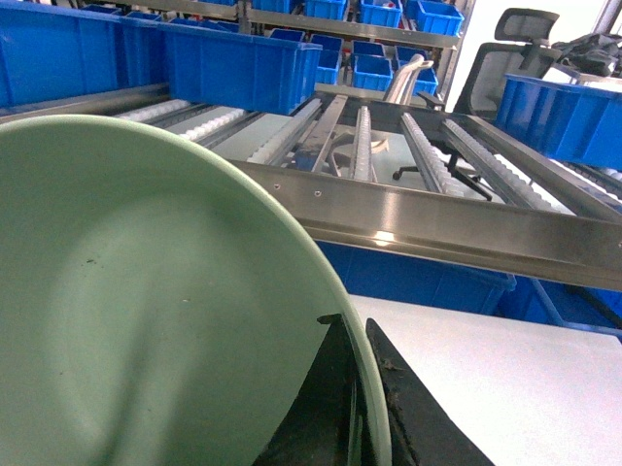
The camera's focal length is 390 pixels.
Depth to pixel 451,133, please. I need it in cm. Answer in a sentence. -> Seen from the camera, pixel 451,133 lies at a depth of 119.8 cm.
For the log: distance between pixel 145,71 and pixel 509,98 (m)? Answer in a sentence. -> The distance from pixel 145,71 to pixel 509,98 is 1.052 m.
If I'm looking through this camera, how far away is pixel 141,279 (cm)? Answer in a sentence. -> The camera is separated from pixel 141,279 by 11.5 cm.
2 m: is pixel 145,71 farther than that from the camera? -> no
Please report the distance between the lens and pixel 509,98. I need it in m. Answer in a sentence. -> Looking through the camera, pixel 509,98 is about 1.194 m away.
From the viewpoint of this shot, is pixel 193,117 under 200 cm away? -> yes
